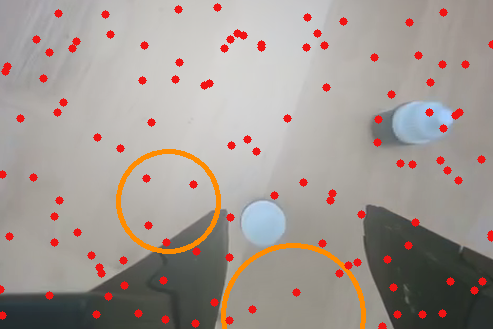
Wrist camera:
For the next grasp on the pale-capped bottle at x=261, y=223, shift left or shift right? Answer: left
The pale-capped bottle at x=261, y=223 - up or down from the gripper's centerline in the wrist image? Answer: down
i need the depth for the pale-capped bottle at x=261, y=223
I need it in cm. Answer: 13.6 cm
